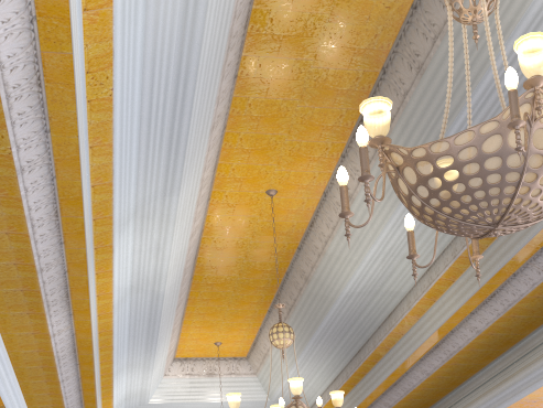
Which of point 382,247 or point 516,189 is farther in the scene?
point 382,247

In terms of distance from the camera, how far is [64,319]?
699 centimetres

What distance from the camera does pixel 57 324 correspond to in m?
7.01

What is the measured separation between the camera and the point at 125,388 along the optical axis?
1092 cm

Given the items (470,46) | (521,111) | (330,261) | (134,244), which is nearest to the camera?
(521,111)

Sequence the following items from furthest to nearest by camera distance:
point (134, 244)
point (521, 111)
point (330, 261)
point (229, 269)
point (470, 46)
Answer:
point (229, 269) → point (330, 261) → point (134, 244) → point (470, 46) → point (521, 111)

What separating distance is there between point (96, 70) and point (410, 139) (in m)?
2.46

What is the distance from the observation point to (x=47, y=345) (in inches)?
288

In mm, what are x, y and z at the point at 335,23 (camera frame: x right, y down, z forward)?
(377, -982, 5963)

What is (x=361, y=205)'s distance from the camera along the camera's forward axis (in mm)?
7457

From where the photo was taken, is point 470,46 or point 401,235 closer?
point 470,46

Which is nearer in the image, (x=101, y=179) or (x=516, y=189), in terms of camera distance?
(x=516, y=189)

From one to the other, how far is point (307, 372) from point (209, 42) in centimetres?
617

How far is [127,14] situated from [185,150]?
57.6 inches

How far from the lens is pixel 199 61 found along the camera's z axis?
5.34 metres

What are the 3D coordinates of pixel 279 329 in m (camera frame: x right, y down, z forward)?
(0.05, 0.92, 7.27)

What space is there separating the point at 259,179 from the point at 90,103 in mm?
2824

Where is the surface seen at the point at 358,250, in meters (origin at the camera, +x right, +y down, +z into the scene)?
(0.70, 0.37, 7.87)

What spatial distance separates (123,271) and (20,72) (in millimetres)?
3505

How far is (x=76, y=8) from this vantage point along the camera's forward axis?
426 cm

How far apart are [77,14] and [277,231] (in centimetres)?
438

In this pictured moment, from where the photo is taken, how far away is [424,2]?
18.8ft

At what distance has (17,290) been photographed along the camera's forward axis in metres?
6.25
